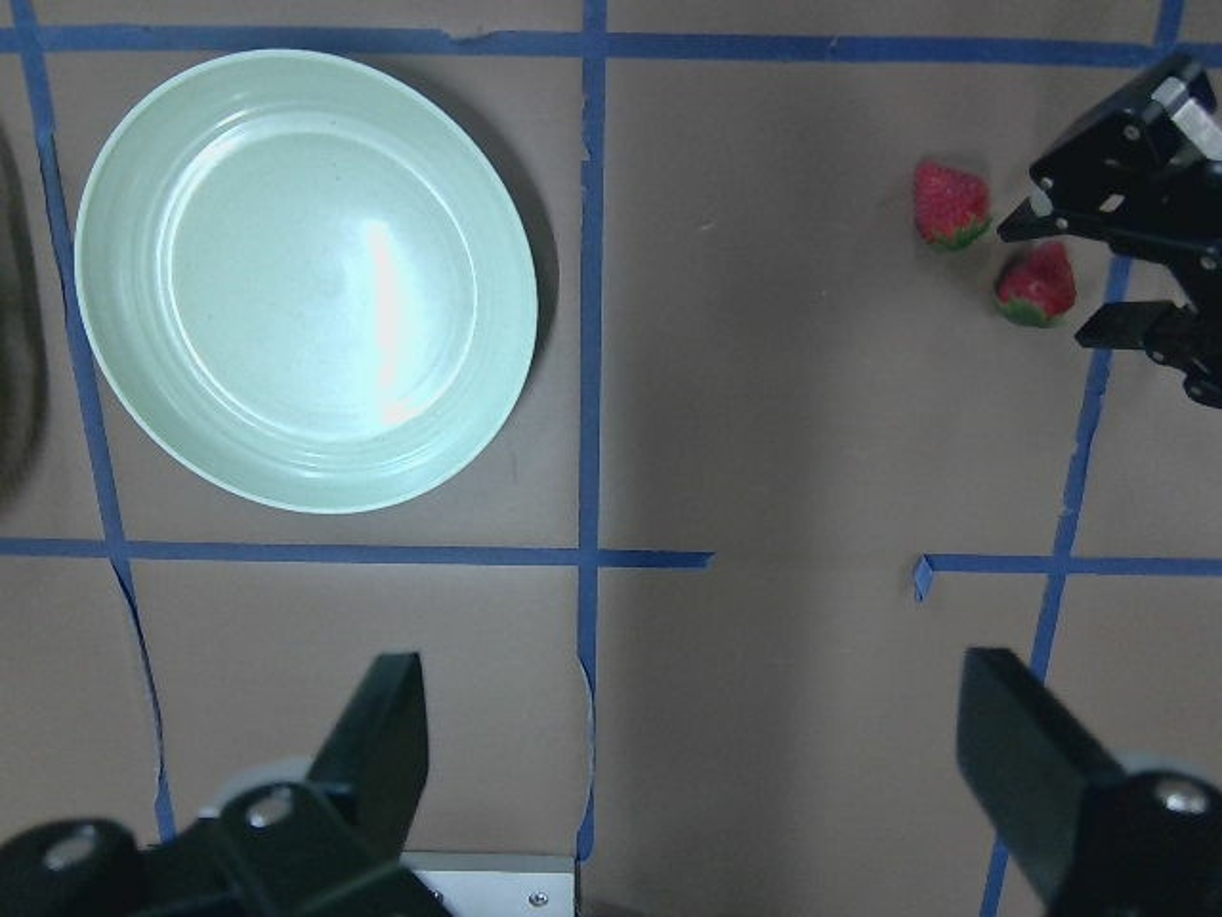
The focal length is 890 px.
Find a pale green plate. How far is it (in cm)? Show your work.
Location: (308, 276)
Edges: (133, 110), (476, 453)
Apparent size = sqrt((476 - 133)^2 + (453 - 110)^2) = 485 px
Real size: about 19.7 cm
Depth = focal length * real size / apparent size = 890 * 19.7 / 485 = 36.2 cm
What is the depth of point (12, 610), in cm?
46.5
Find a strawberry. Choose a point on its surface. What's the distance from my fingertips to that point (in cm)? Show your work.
Where the fingertips would meet: pixel (690, 672), depth: about 15.9 cm
Strawberry: pixel (948, 195), depth: about 37.1 cm
Ahead = object depth - fingertip depth = 37.1 - 15.9 = 21.2 cm
Right of the fingertips: about 12.3 cm
Down from the fingertips: about -14.7 cm
Straight-line distance = sqrt(ahead^2 + right^2 + down^2) = sqrt(21.2^2 + 12.3^2 + (-14.7)^2) = 28.6 cm
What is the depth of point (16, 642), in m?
0.47
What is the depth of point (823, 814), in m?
0.51
